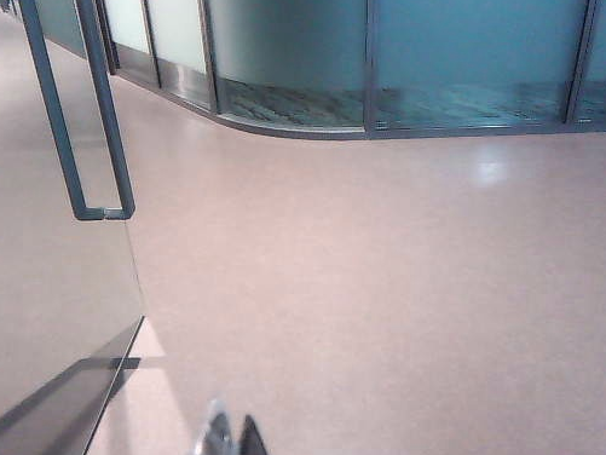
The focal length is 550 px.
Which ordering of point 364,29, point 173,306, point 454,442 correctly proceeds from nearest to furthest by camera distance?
point 454,442, point 173,306, point 364,29

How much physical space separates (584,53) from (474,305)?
163.5cm

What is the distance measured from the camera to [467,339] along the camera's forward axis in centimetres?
138.7

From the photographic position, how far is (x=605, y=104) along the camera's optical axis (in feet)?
8.70

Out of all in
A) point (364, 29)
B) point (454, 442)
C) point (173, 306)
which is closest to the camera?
point (454, 442)

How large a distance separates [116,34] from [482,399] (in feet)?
11.21

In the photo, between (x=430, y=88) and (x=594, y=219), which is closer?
(x=594, y=219)

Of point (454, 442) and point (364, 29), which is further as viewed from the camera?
point (364, 29)

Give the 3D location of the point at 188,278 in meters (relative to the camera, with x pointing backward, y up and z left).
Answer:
(-1.688, -0.159, 0.355)

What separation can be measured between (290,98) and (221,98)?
1.390 feet

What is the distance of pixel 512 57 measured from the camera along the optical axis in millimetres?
2554

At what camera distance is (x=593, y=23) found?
245.3 cm

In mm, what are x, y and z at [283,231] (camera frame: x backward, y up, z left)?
(-1927, -15, 68)

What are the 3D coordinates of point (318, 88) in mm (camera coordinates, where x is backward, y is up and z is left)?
(-2714, 688, -78)

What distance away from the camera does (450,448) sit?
3.565 ft

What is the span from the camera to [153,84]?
11.683 feet

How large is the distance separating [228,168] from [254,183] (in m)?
0.22

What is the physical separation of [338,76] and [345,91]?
81mm

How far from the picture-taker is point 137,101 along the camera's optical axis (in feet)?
11.35

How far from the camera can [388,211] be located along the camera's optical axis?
2.03 m

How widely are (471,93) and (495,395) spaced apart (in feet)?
5.90

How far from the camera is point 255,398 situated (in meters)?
1.24

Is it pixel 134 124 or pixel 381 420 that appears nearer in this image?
pixel 381 420
